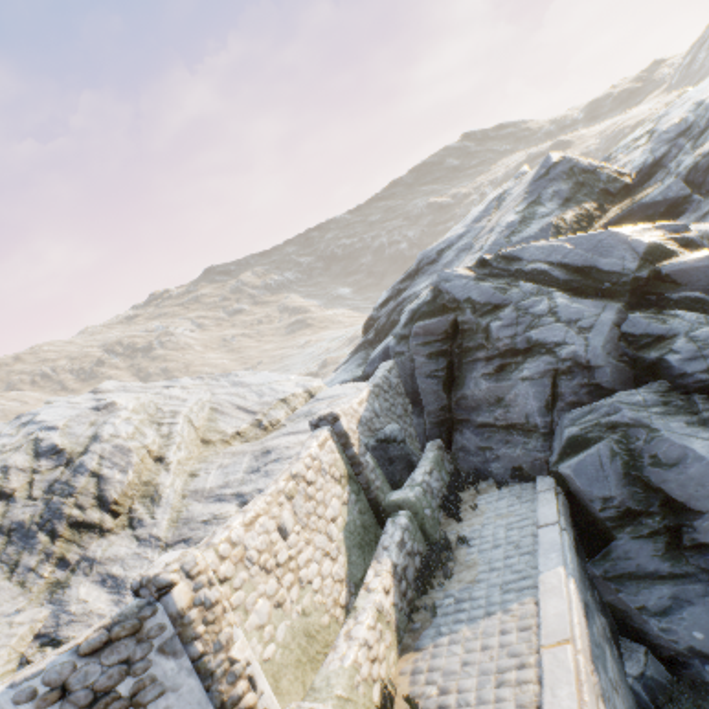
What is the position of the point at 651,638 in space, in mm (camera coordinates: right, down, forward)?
(5049, 4937, 10824)

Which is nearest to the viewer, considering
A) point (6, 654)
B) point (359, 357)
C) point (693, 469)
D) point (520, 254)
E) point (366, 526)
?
point (6, 654)

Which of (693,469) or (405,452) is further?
(405,452)

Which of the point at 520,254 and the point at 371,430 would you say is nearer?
the point at 371,430

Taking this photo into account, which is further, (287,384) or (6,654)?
(287,384)

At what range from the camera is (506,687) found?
7.36 meters

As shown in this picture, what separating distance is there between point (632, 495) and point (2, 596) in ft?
39.6

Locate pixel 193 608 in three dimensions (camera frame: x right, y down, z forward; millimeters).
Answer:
(-1828, 2873, 6413)

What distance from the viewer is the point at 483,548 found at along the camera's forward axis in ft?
35.9

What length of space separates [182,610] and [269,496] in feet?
9.19

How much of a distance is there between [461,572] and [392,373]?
7440mm

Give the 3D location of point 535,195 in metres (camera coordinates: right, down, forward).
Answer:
(5.80, -5.18, 20.21)

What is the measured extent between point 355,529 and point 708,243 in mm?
10515

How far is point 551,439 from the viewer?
12.4 meters

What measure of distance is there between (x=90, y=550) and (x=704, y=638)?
11.4 m

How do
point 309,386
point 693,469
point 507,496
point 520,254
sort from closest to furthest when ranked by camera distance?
1. point 693,469
2. point 507,496
3. point 520,254
4. point 309,386

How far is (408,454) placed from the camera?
1435cm

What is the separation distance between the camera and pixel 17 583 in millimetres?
11289

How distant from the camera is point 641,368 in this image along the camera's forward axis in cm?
1231

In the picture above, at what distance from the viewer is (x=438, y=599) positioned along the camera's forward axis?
32.5ft

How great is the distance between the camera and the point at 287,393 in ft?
66.8

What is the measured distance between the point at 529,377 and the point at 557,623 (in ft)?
18.7

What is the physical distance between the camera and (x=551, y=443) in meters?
12.4
